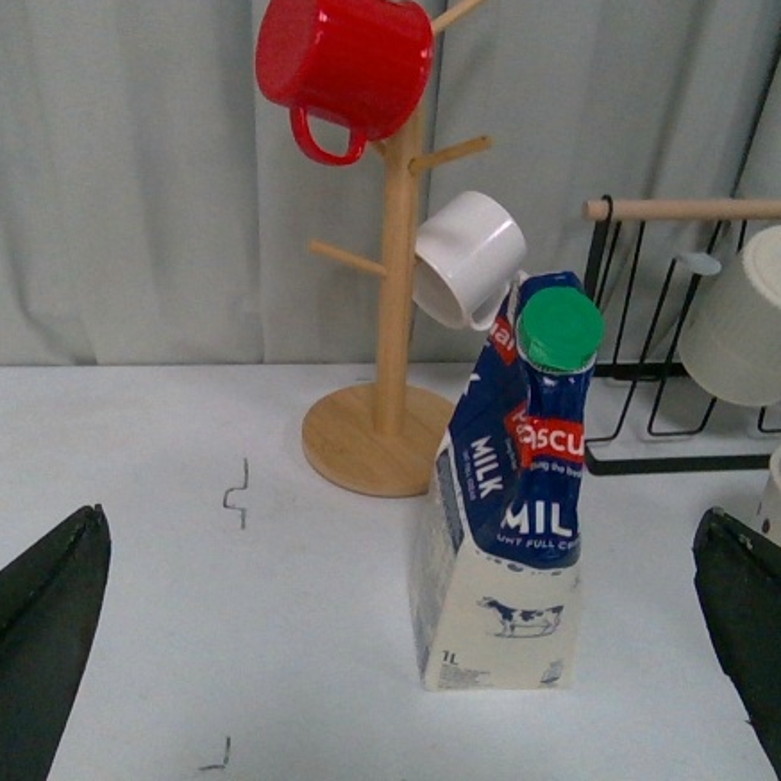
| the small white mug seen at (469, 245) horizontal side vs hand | right |
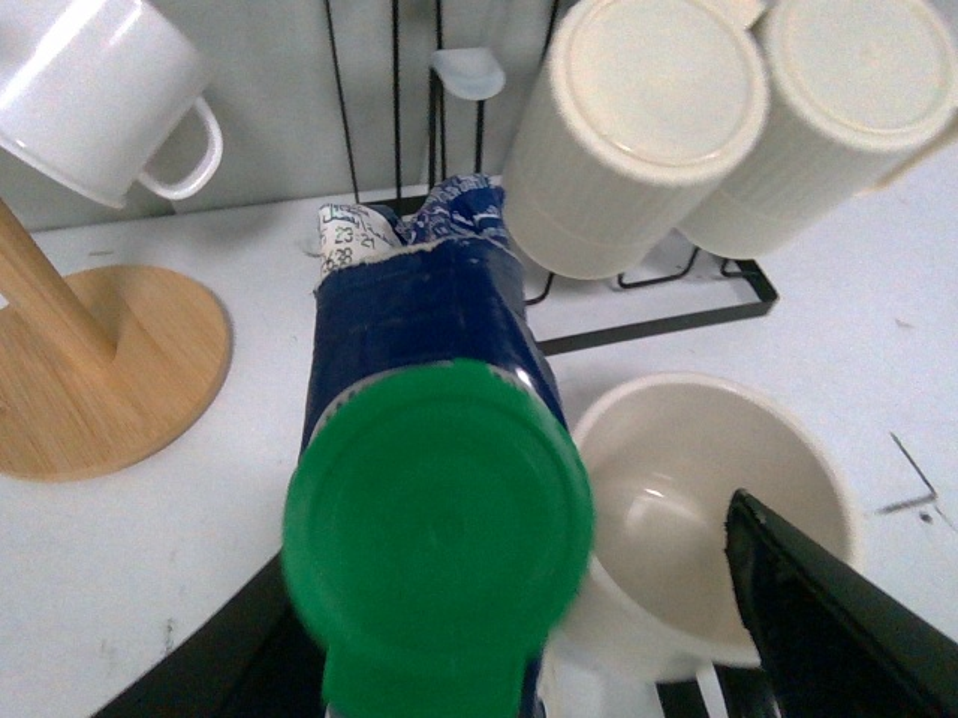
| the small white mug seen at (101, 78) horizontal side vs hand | left |
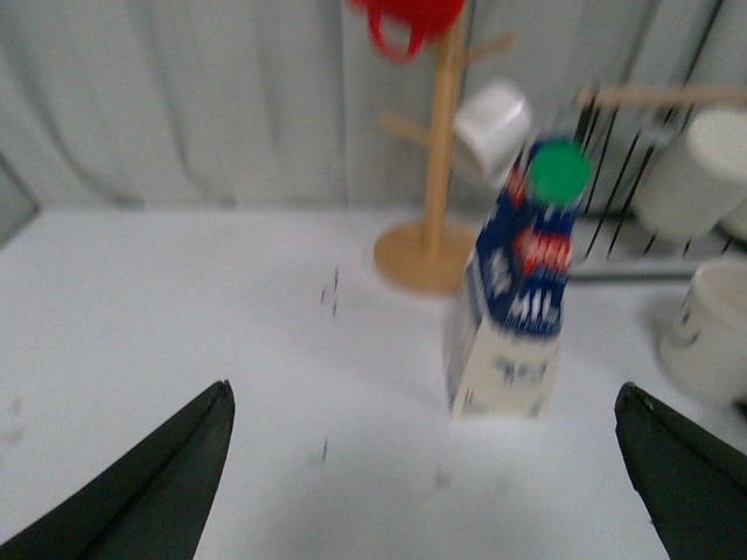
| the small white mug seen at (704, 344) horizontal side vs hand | right |
